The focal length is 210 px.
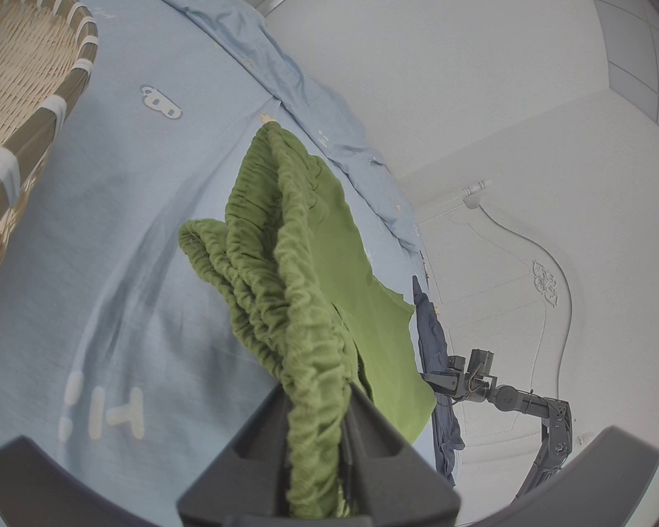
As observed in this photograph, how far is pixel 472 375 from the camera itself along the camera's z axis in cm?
39.4

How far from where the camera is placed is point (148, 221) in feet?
0.362

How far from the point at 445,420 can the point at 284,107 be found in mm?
997

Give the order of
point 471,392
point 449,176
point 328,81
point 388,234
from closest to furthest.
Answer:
point 471,392 < point 388,234 < point 328,81 < point 449,176

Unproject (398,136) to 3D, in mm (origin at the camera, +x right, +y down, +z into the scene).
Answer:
(517, -939, 1412)

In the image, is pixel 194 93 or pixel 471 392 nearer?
pixel 194 93

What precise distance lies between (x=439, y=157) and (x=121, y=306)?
1983 millimetres

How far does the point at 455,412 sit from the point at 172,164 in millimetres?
1145

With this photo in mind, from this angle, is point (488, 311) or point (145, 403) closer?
point (145, 403)

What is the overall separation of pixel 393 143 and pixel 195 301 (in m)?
1.723

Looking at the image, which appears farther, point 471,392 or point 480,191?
point 480,191

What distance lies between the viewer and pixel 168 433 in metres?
0.076

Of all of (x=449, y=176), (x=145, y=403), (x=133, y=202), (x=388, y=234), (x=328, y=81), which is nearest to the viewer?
(x=145, y=403)

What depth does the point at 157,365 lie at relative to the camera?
0.088 m

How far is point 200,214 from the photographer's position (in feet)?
0.486

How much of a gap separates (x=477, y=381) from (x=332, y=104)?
799 mm

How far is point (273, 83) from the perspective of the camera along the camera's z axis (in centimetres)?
35.4

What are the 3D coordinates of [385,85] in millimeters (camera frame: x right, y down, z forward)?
(376, -1152, 1118)

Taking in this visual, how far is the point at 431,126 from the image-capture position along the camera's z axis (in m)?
1.335

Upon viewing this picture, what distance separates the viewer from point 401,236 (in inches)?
30.36

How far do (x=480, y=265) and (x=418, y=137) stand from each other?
105.9 centimetres

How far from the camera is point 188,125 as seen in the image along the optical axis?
6.38 inches

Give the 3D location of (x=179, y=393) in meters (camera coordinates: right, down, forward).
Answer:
(-0.085, 0.074, 0.092)
